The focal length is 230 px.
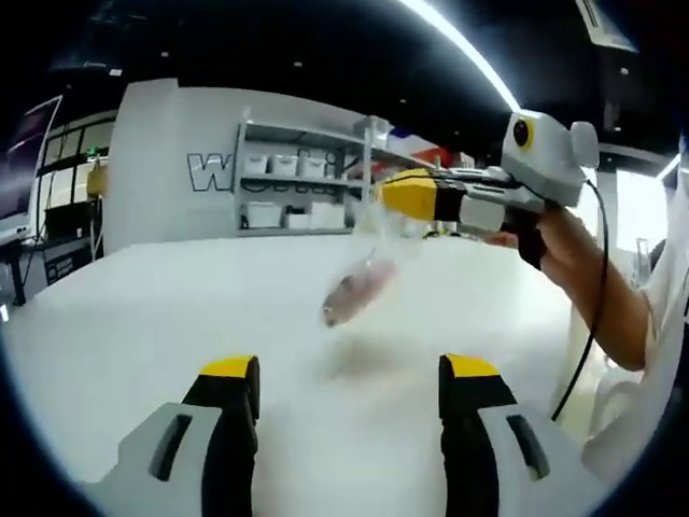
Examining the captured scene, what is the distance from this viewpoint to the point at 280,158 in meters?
2.26

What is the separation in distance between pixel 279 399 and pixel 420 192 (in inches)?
6.72

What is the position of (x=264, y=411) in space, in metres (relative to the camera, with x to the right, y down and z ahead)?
(-0.053, 0.096, 0.113)

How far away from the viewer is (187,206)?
2115 millimetres

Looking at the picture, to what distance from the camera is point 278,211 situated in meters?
2.49

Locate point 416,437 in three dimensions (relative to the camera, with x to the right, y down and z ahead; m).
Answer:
(0.039, 0.103, 0.097)

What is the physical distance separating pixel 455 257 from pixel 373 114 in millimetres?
3685

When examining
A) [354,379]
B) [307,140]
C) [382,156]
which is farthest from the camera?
[382,156]

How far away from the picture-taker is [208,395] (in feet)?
0.20

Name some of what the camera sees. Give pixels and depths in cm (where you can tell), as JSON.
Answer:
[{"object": "white counter", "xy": [162, 312], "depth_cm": 21.3}, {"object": "clear resealable bag", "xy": [361, 282]}]

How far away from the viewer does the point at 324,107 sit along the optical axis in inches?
115.91

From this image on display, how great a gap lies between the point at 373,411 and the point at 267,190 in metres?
2.96

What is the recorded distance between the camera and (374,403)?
0.13 meters

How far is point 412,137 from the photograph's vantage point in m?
4.11

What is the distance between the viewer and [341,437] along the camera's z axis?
0.10 m

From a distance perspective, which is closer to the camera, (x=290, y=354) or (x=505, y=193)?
(x=505, y=193)

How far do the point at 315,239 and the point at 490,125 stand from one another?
180.61 inches

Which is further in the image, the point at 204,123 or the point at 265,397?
the point at 204,123
